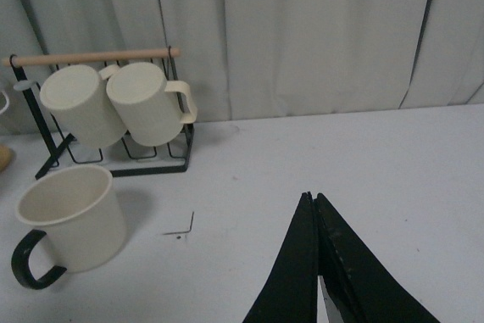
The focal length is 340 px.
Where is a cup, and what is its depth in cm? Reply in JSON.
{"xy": [70, 206], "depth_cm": 40.9}
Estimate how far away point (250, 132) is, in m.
0.624
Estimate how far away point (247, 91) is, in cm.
61.7
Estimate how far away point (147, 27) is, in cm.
51.9
